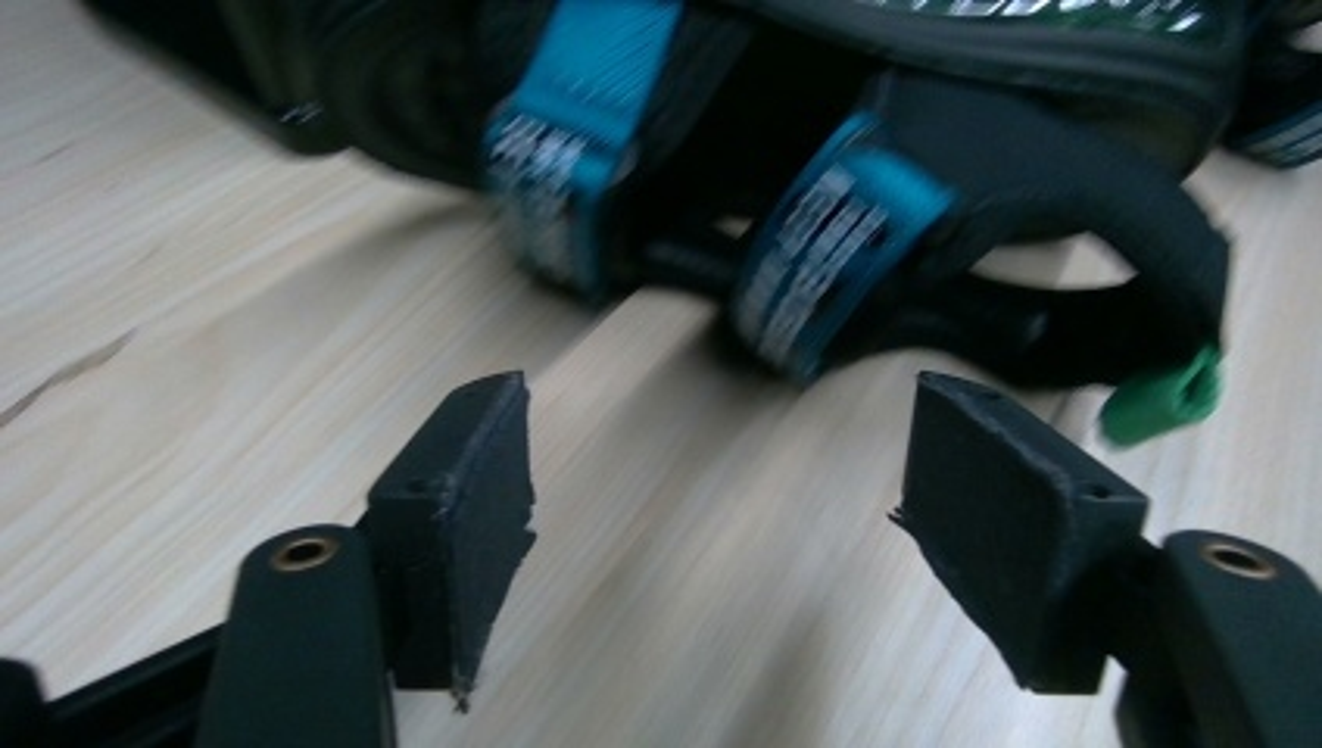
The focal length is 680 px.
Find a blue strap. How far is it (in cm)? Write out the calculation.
Location: (562, 132)
Endpoints: (499, 112), (632, 148)
Size in pixels = √((632 − 499)² + (148 − 112)²) = 138 px
Actual size ≈ 2.7 cm
Distance = focal length × actual size ÷ size in pixels = 680 × 2.7 ÷ 138 = 13.3 cm
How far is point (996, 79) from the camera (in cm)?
12.2
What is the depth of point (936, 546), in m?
0.09
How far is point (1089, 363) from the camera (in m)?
0.15
